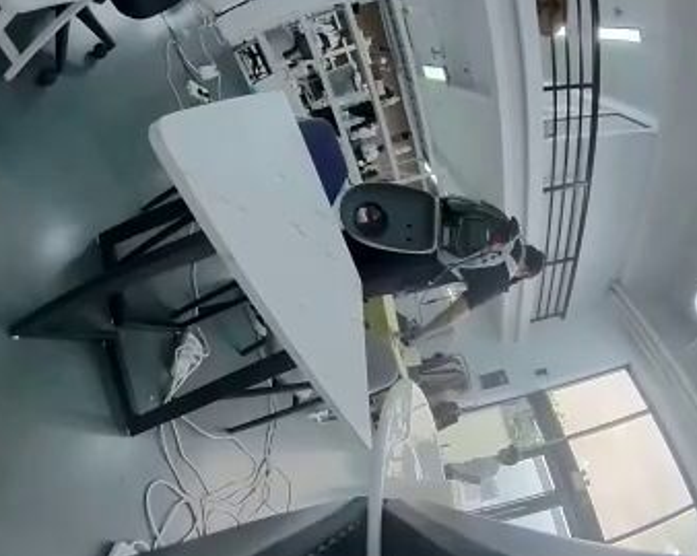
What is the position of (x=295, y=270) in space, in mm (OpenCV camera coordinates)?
(-88, -13, 531)

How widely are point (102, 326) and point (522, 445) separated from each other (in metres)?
5.142

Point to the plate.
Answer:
[380, 489]

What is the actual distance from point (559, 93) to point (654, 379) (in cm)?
462.0

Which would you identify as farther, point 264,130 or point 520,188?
point 520,188

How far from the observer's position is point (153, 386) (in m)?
0.929

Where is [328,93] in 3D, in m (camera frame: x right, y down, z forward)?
(-0.200, -1.741, 2.874)

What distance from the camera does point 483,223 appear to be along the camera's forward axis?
4.494 feet

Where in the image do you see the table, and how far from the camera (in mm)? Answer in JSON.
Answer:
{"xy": [262, 211], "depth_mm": 469}

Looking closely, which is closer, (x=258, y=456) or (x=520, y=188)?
(x=258, y=456)

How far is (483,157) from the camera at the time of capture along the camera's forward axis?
12.753 ft

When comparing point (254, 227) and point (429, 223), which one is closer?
point (254, 227)

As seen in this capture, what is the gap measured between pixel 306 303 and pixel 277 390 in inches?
22.85

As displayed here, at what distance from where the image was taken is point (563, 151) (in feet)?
10.726

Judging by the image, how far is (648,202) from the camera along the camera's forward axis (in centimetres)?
347.5

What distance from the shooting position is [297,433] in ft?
5.880

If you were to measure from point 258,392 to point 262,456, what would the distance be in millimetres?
613

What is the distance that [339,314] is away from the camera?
726mm

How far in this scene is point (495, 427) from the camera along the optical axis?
4.189 meters
